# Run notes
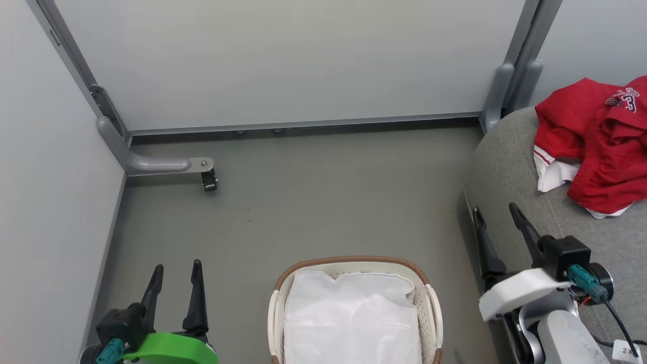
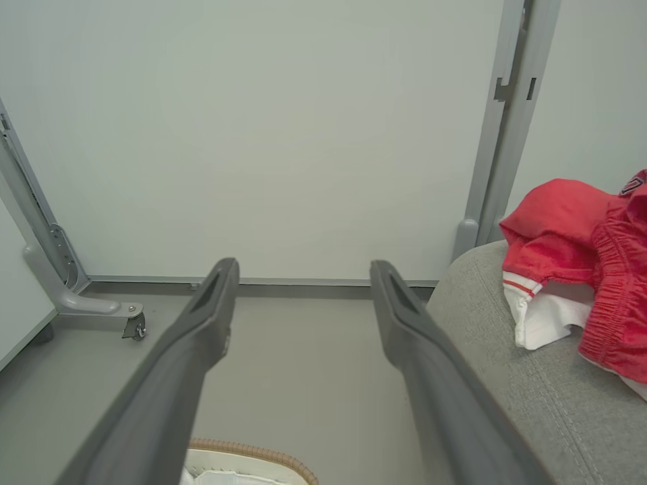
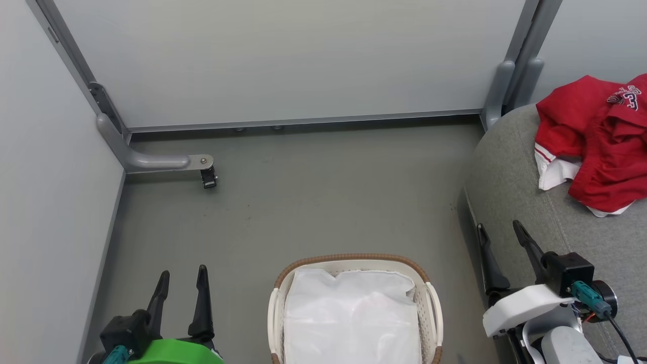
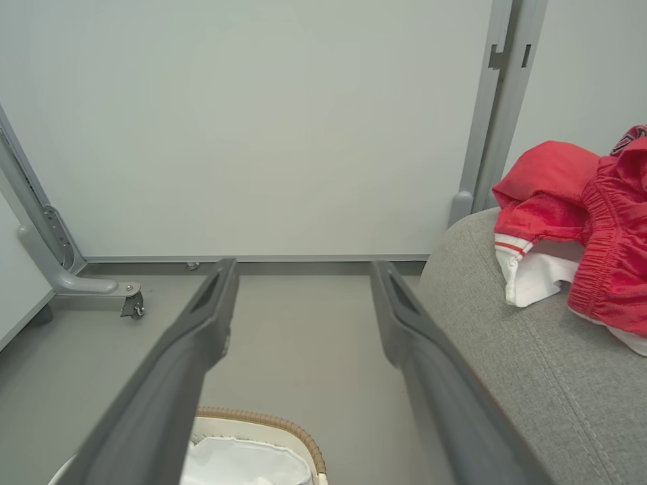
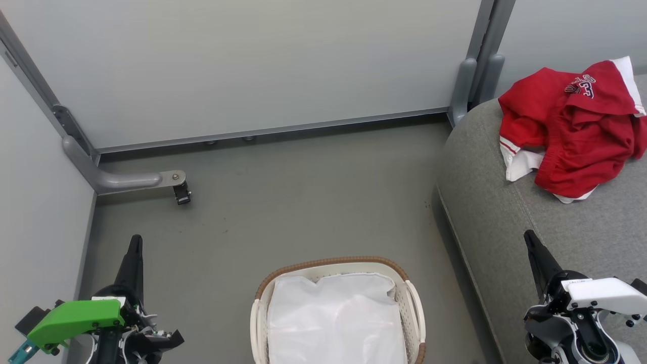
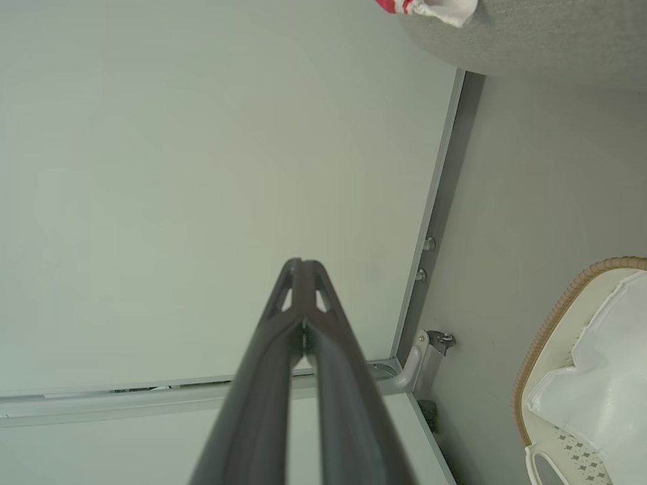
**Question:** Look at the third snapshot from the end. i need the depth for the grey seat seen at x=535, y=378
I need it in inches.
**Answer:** 10.4 in

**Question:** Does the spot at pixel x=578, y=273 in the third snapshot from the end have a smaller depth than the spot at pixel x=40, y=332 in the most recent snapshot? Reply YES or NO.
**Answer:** YES

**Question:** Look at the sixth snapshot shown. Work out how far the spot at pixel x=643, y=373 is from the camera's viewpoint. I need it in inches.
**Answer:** 15.2 in

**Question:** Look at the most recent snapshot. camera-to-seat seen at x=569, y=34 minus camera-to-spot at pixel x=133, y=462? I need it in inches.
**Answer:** -20.1 in

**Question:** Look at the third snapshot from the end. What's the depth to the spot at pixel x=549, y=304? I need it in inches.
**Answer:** 11.9 in

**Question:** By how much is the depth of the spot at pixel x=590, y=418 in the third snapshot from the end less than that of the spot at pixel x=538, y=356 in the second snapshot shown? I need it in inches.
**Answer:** 2.9 in

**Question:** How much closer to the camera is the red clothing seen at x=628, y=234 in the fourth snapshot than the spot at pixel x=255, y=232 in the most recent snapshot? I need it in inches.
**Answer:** 19.9 in

